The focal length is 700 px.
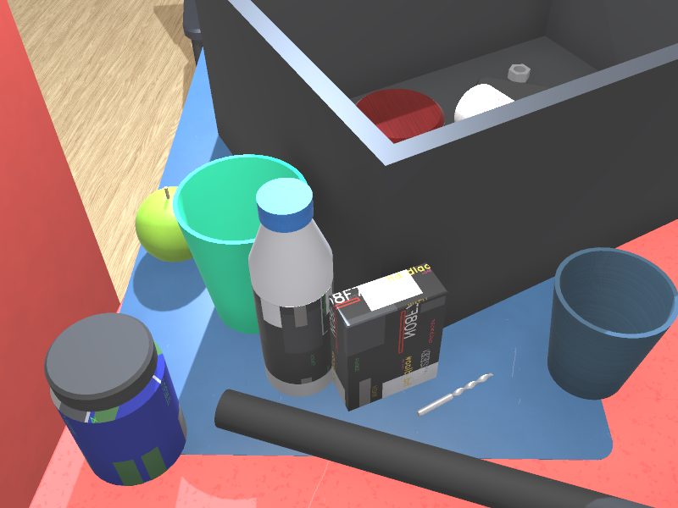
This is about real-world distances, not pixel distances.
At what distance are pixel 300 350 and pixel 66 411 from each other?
5.37 inches

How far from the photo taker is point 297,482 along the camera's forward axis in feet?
1.400

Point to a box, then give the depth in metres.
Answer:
(386, 334), 0.417 metres

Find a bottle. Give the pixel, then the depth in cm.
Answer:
(291, 289), 39.1 cm

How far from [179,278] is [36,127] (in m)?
0.634

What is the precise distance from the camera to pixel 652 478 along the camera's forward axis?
0.424m

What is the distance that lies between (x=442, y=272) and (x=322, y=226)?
0.092 m

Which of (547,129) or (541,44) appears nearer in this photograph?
(547,129)

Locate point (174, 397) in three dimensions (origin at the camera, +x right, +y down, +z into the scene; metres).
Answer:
(-0.097, 0.084, 0.413)

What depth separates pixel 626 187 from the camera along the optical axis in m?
0.506

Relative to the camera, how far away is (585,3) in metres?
0.719

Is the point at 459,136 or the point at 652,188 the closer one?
the point at 459,136

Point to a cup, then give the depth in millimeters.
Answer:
(609, 305), 469 millimeters

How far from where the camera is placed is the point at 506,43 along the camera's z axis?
2.515ft

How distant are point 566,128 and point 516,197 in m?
0.052

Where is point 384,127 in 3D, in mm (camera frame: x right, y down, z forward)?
(40, -110, 614)

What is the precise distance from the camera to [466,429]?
44.9 centimetres

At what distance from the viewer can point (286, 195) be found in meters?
0.374

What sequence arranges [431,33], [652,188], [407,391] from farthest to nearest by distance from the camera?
[431,33]
[652,188]
[407,391]

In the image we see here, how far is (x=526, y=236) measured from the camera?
1.581 ft
